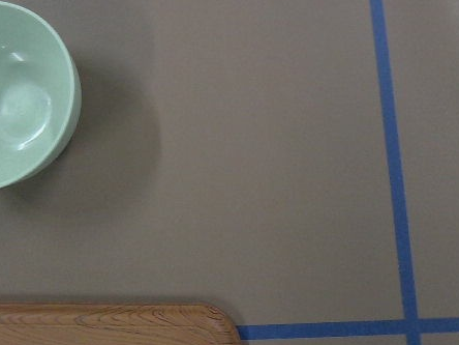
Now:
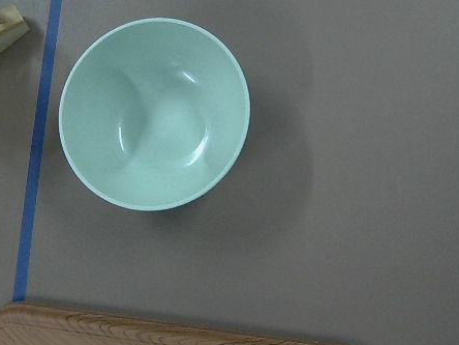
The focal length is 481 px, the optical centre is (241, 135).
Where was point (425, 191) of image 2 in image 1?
[267, 146]
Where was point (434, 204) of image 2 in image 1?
[277, 158]
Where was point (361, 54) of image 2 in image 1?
[200, 21]
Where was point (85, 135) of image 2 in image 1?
out of view
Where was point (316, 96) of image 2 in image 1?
[160, 66]
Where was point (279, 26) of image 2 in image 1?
[120, 0]
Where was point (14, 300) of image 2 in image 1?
out of view
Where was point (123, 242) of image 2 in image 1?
out of view
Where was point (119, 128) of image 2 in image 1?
out of view
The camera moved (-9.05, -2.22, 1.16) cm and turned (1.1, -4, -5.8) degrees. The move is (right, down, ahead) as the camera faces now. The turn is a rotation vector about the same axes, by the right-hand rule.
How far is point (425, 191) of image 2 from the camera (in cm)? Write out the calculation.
Match in image 1: (267, 146)
Lens distortion: small
Corrected for the turn = (267, 146) rotated by (-1.1, 4, 5.8) degrees = (299, 160)
Shift in x = 299 - 425 = -126 px
Pixels from centre = 299 - 241 = 58 px
Depth = (focal length · move right - pixels from centre · move ahead) / shift = (481 · (-9.05) - 58 · 1.16) / (-126) = (-4353.05 - 67.28) / (-126) = -4420.33 / (-126) = 35.1 cm
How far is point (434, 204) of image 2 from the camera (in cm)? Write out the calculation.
Match in image 1: (277, 158)
Lens distortion: small
Corrected for the turn = (277, 158) rotated by (-1.1, 4, 5.8) degrees = (308, 173)
Shift in x = 308 - 434 = -126 px
Pixels from centre = 308 - 241 = 67 px
Depth = (focal length · move right - pixels from centre · move ahead) / shift = (481 · (-9.05) - 67 · 1.16) / (-126) = (-4353.05 - 77.72) / (-126) = -4430.77 / (-126) = 35.2 cm
